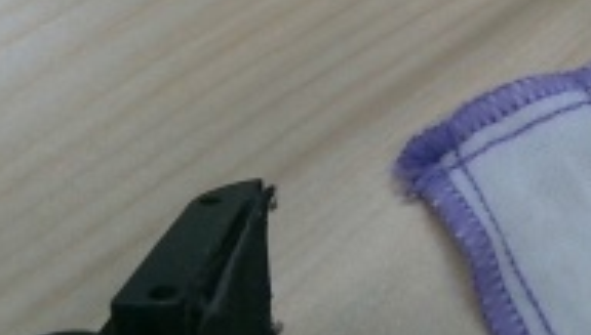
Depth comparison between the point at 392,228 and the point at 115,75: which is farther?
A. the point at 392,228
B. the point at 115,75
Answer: B.
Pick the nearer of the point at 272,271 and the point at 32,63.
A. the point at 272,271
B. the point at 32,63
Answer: A.
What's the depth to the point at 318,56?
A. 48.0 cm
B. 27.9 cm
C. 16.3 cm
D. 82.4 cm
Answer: C.
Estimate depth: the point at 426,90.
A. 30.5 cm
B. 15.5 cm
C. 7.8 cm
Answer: B.
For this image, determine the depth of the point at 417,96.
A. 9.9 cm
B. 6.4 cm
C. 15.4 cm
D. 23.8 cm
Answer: C.
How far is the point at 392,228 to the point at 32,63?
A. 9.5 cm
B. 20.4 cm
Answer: A.
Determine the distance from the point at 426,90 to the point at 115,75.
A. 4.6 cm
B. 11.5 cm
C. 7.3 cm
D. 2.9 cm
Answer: C.
